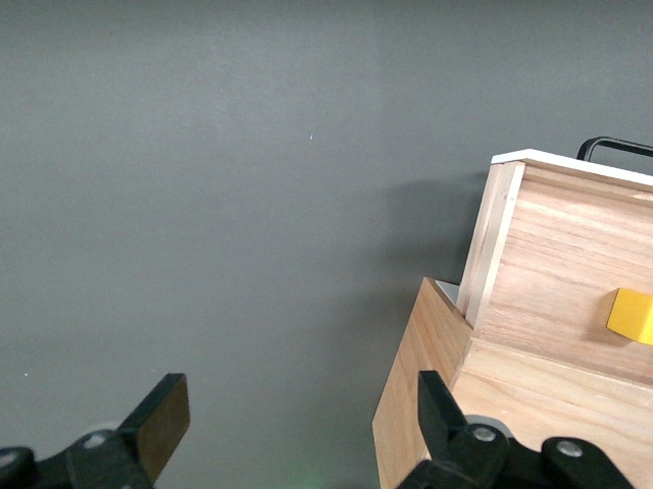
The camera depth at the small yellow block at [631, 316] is 0.42m.
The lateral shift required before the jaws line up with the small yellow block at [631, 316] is 0.33m right.
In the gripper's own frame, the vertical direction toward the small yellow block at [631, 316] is down.
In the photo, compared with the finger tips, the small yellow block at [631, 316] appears higher.
